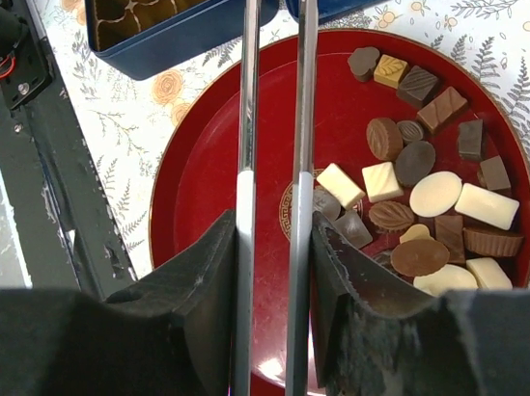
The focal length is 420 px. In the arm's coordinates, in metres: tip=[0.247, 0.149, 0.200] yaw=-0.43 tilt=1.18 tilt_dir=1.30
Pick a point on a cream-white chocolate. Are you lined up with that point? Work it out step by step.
Cream-white chocolate: at (489, 207)
Where the gripper would land if lowered vertically: (273, 220)
Offset right in the picture ≈ 0.090 m
Offset up in the picture ≈ 0.028 m
Picture right, in the arm's axes = (cos(yaw), sin(yaw)) = (cos(-0.43), sin(-0.43)) = (0.909, -0.417)
Picture up, in the arm's axes = (-sin(yaw), cos(yaw)) = (0.417, 0.909)
Move = offset right × picture right + offset up × picture up = 0.090 × (0.909, -0.417) + 0.028 × (0.417, 0.909) = (0.093, -0.012) m
Target = tip + move = (0.247, 0.149) + (0.093, -0.012) = (0.340, 0.137) m
Length of the move = √(0.093² + (-0.012)²) = 0.094 m
Lined up (within 0.02 m)? 0.094 ≥ 0.02, so no
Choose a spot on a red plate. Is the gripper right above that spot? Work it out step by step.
Red plate: at (194, 193)
Where the gripper would land if lowered vertically: (273, 220)
Offset right in the picture ≈ -0.154 m
Offset up in the picture ≈ 0.062 m
Picture right, in the arm's axes = (cos(yaw), sin(yaw)) = (cos(-0.43), sin(-0.43)) = (0.909, -0.417)
Picture up, in the arm's axes = (-sin(yaw), cos(yaw)) = (0.417, 0.909)
Move = offset right × picture right + offset up × picture up = -0.154 × (0.909, -0.417) + 0.062 × (0.417, 0.909) = (-0.114, 0.121) m
Target = tip + move = (0.247, 0.149) + (-0.114, 0.121) = (0.133, 0.270) m
Length of the move = √((-0.114)² + 0.121²) = 0.166 m
Lined up (within 0.02 m)? 0.166 ≥ 0.02, so no
